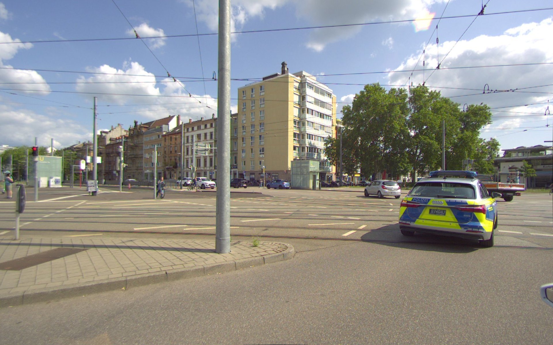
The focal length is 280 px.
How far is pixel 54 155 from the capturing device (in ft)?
131

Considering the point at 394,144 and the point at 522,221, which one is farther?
the point at 394,144

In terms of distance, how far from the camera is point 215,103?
4.88 meters

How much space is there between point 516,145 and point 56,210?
98.9 m

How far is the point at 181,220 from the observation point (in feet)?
29.2

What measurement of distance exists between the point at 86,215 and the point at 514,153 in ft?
297

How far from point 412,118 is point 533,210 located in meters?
44.5

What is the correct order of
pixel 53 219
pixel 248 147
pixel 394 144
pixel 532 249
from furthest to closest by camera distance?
1. pixel 248 147
2. pixel 394 144
3. pixel 53 219
4. pixel 532 249

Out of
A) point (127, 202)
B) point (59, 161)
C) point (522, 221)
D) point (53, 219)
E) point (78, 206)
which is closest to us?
point (53, 219)

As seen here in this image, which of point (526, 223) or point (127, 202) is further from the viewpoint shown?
point (127, 202)

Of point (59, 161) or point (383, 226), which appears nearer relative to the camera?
point (383, 226)

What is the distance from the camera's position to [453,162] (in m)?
56.4

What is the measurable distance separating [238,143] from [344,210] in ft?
191

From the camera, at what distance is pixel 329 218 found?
9.80m

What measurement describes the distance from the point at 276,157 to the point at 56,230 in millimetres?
53777

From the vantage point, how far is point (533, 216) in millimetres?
10690

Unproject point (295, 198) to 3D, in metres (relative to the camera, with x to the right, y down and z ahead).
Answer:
(1.16, 1.57, 19.17)

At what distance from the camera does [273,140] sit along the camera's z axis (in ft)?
201

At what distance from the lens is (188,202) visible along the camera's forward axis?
15.4 meters

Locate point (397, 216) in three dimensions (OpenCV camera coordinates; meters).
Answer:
(2.58, 0.87, 6.17)

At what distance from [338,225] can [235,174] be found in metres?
62.0

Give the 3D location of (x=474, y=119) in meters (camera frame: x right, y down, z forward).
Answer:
(39.74, -10.77, 57.50)

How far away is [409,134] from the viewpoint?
6316 cm
